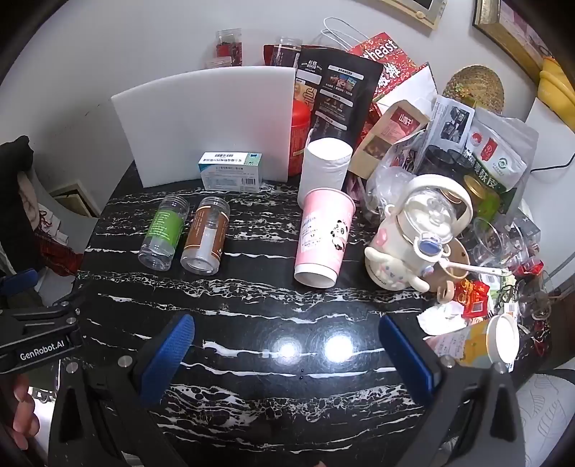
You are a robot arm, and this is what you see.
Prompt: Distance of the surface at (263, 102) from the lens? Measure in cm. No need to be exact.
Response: approx. 31 centimetres

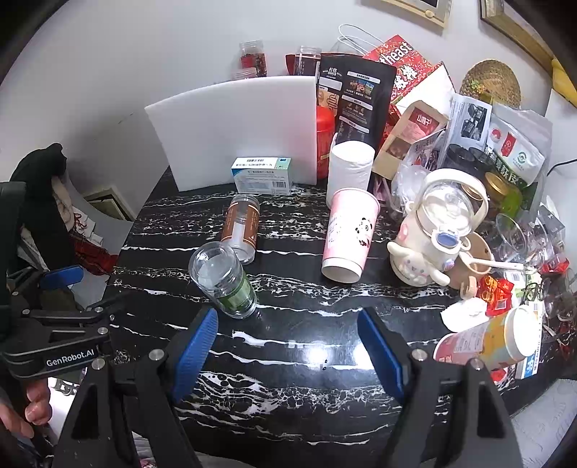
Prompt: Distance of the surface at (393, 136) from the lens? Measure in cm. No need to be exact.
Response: approx. 34 centimetres

